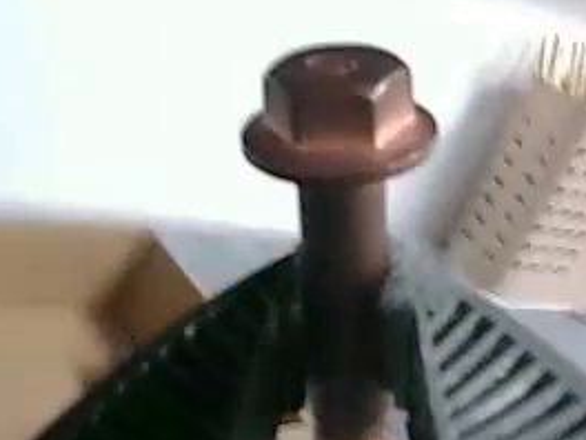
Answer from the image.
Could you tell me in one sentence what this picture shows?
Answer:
A copper-coloured flanged hex bolt stands upright between two ribbed gripper fingers, with a blurry brown box and a pale object with rows of dark marks in the background.
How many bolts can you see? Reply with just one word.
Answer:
One
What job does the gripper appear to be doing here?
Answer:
Holding a bolt
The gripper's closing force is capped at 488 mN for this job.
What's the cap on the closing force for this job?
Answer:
The closing force is capped at 488 mN.
i need the depth for the upright bolt at (x=340, y=243)
Use inches. Roughly is fine.
Answer:
5 inches
